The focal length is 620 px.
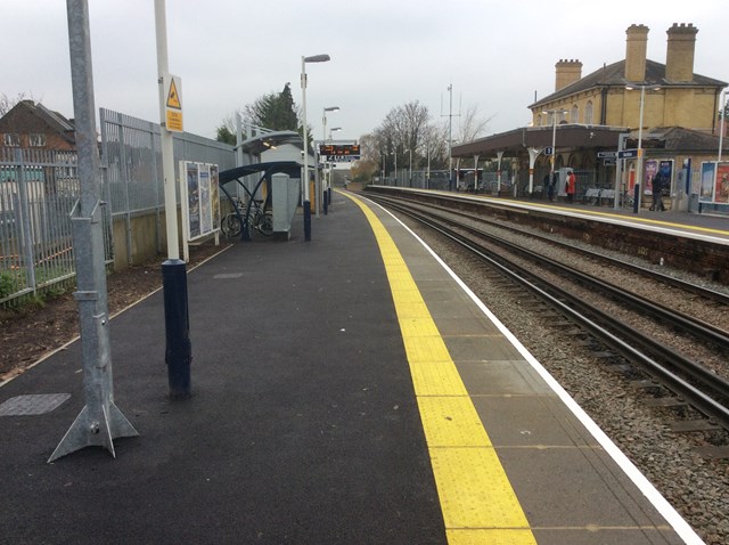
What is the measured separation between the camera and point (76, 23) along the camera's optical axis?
386cm

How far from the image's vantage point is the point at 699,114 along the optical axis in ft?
176

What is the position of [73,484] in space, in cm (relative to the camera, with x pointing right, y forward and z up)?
(-172, 365, -125)

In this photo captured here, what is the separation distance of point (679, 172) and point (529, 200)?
13.6 metres

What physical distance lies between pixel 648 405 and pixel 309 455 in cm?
328

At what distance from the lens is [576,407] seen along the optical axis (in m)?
4.84

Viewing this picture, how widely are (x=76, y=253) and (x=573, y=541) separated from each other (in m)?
3.38

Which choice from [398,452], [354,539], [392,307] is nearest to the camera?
[354,539]

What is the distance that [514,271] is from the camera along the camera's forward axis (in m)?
13.3

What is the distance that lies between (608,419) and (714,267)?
9.09 metres

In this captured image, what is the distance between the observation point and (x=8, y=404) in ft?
16.3

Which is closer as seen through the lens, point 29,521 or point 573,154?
point 29,521

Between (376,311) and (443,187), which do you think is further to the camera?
(443,187)

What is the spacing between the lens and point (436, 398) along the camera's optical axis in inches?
198

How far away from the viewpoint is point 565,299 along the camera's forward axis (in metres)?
10.3

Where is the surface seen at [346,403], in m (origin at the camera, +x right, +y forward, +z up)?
(-0.14, 4.93, -1.04)

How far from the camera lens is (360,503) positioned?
344cm

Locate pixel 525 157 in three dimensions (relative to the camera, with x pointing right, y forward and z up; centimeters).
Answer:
(1461, 5609, 1037)

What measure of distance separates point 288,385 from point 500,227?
20.3 meters

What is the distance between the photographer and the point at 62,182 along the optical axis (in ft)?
32.5

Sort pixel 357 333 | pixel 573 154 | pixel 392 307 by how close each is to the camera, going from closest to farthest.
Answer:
pixel 357 333 → pixel 392 307 → pixel 573 154

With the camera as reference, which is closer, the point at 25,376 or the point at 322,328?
the point at 25,376

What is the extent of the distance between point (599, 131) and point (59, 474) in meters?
43.5
